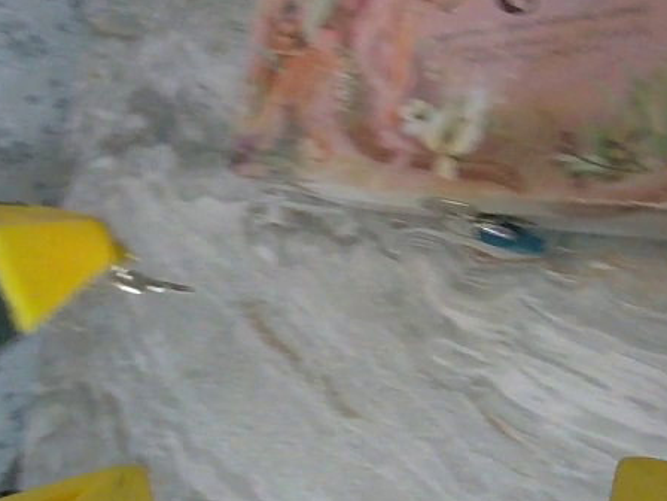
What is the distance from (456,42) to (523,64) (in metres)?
0.030

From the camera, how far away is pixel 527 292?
10.32 inches

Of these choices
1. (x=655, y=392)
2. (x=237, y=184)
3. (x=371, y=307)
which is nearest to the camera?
(x=655, y=392)

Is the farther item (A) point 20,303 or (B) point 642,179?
(A) point 20,303

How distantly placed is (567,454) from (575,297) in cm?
6.8

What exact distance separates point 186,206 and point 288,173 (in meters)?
0.222

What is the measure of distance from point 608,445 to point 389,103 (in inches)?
6.49

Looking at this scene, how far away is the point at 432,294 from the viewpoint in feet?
0.975

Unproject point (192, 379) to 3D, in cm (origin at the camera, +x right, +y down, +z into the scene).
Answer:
(-10.1, 9.3, 42.3)

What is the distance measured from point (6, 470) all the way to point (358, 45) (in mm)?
642

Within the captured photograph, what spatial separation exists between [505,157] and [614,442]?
13.2cm

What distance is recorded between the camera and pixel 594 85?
170 millimetres

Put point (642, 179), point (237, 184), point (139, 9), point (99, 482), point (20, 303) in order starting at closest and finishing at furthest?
point (99, 482)
point (642, 179)
point (20, 303)
point (237, 184)
point (139, 9)

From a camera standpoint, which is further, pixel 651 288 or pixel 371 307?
pixel 371 307

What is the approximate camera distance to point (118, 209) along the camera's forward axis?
52.5cm

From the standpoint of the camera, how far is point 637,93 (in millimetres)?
160

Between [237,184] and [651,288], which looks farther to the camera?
[237,184]

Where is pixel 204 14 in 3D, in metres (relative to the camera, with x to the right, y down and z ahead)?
(-0.101, -0.186, 0.472)

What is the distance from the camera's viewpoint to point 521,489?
0.825 feet

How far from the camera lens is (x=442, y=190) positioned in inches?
7.89

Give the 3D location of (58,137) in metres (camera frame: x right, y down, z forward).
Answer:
(-0.309, -0.126, 0.681)

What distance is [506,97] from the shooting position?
18.9 cm

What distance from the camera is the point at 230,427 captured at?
1.278ft
